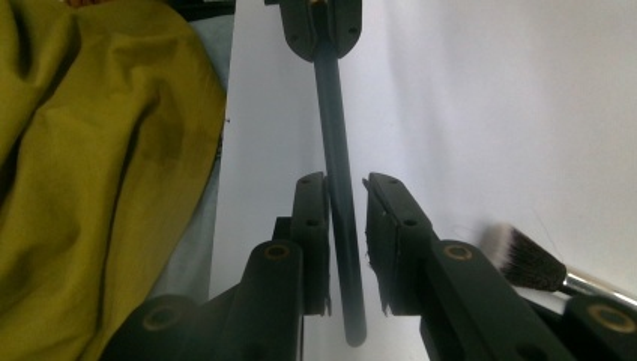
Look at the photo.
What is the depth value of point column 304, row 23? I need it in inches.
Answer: roughly 3.1 in
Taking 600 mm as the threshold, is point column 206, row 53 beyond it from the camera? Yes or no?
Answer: no
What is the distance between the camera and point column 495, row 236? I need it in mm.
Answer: roughly 146 mm
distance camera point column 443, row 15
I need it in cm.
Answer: roughly 17.3 cm
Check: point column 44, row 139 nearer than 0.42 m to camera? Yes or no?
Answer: yes
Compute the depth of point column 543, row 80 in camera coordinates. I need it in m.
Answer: roughly 0.159 m
